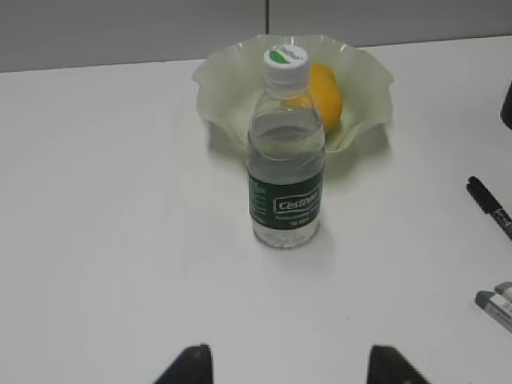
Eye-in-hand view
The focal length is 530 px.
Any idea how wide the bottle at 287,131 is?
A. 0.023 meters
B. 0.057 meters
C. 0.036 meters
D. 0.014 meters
B
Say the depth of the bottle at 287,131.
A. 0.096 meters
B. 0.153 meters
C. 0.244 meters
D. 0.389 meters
D
